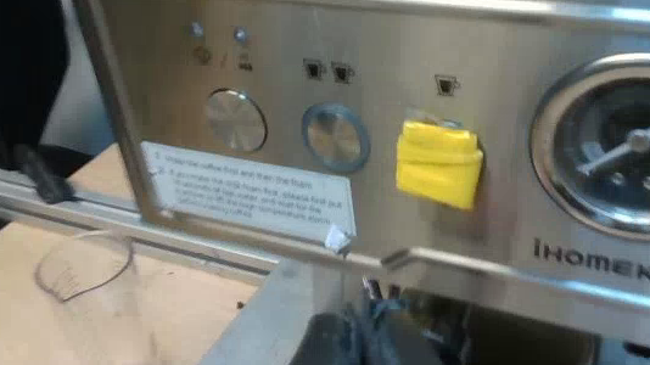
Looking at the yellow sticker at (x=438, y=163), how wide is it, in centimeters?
2.2 centimeters.
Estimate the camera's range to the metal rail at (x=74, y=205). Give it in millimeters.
654 millimeters.
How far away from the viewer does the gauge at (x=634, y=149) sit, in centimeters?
16.7 centimeters.
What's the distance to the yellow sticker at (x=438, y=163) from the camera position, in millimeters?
185 millimeters.
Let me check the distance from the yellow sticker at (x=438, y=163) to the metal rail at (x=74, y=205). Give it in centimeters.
53.9 centimeters.
